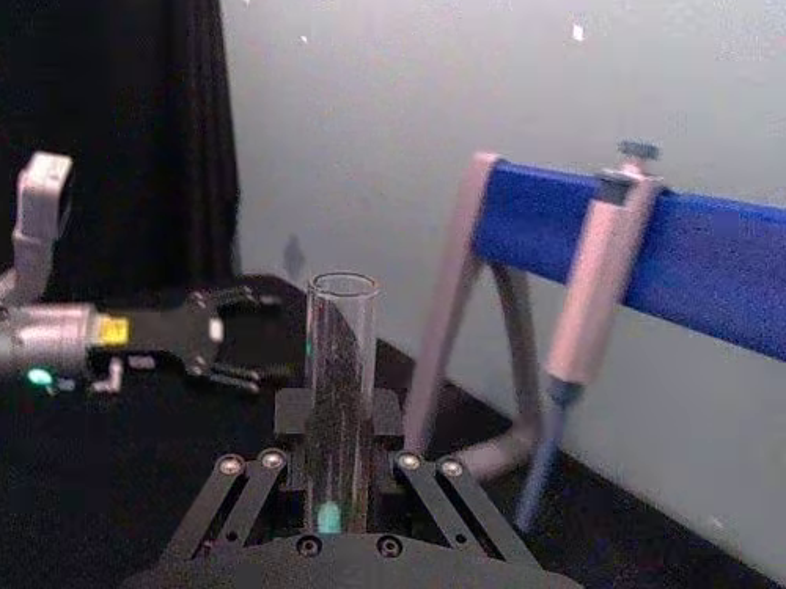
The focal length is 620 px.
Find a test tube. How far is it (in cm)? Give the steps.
Position in the image: (340, 297)
Edge pixels: (313, 402), (371, 404)
Span in the image = √((371 − 313)² + (404 − 402)²) = 58 px
Real span ≈ 1.3 cm
Depth = focal length × real span ÷ span in the image = 620 × 1.3 ÷ 58 = 13.9 cm
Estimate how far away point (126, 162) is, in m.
1.053
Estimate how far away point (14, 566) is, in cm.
42.9
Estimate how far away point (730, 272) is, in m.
0.302
